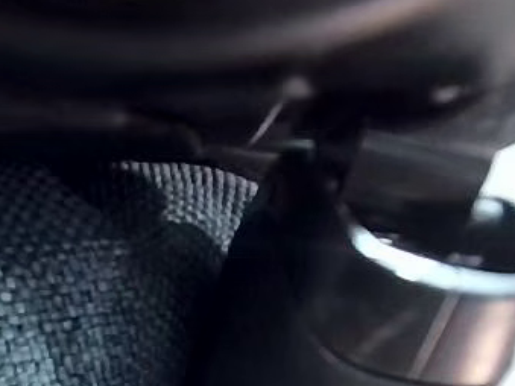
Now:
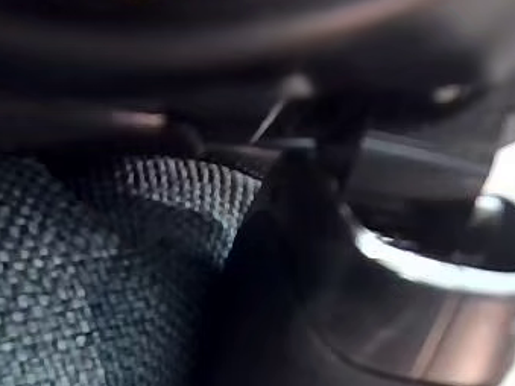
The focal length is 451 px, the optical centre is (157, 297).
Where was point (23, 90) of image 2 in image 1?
on the gripper
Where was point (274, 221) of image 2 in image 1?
on the gripper
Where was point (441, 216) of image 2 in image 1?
on the gripper
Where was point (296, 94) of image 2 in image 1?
on the gripper
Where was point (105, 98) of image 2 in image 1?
on the gripper
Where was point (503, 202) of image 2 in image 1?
on the gripper
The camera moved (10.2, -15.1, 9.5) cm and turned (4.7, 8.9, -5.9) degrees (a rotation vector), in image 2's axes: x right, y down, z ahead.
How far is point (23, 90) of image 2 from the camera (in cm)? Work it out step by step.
Same point in image 1: it moves with the camera, so can't triangulate
Estimated depth ≈ 5.3 cm
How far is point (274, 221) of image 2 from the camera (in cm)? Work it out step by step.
Same point in image 1: it moves with the camera, so can't triangulate
Estimated depth ≈ 6.2 cm
